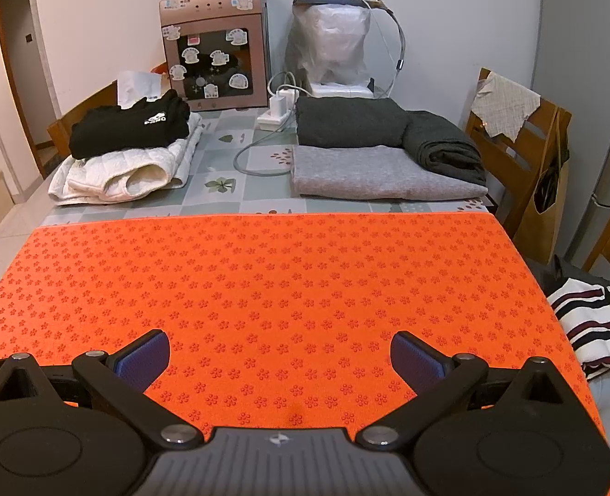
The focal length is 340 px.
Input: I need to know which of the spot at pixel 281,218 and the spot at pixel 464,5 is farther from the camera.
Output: the spot at pixel 464,5
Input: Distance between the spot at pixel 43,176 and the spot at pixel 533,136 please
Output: about 353.7 centimeters
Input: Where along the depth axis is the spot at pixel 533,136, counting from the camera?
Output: about 83.6 centimeters
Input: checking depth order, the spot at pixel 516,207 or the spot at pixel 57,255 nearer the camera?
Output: the spot at pixel 57,255
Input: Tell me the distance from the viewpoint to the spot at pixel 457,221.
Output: about 48.8 centimeters
